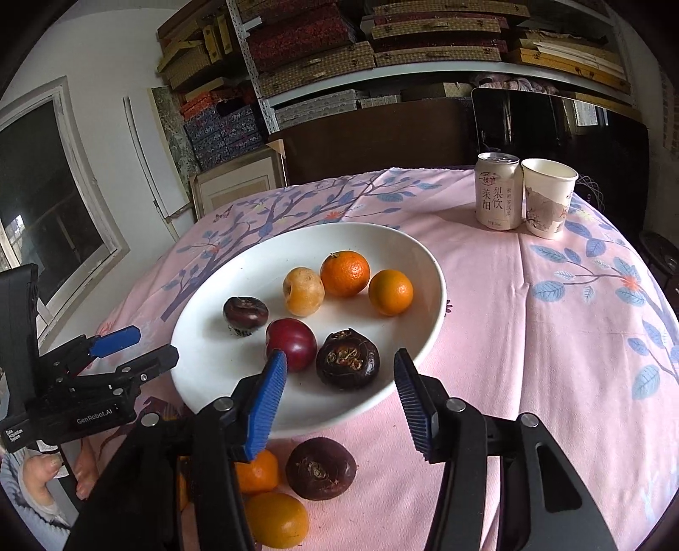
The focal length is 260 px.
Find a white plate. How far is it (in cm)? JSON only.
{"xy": [215, 358], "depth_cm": 22.1}
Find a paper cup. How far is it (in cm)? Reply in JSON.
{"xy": [548, 180], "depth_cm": 19.5}
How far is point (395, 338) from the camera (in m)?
0.197
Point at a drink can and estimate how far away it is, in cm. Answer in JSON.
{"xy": [498, 173], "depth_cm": 23.7}
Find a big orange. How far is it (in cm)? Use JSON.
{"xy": [345, 270], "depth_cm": 22.8}
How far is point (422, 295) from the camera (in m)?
0.206
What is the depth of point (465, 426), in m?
0.064
